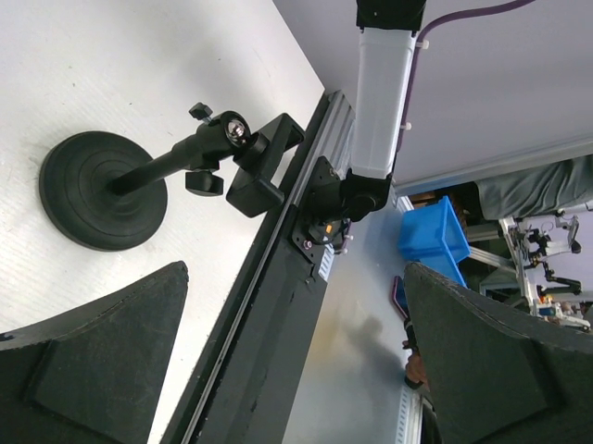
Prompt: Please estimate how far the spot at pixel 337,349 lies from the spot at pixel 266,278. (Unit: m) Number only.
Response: 0.200

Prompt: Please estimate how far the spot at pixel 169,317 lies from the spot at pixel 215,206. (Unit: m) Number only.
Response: 0.321

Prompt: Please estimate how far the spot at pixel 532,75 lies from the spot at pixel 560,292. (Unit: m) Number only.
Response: 2.777

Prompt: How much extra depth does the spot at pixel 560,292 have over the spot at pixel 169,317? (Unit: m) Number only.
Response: 2.652

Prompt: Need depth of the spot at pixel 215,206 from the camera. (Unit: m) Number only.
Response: 0.439

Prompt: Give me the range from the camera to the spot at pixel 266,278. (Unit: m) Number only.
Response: 0.483

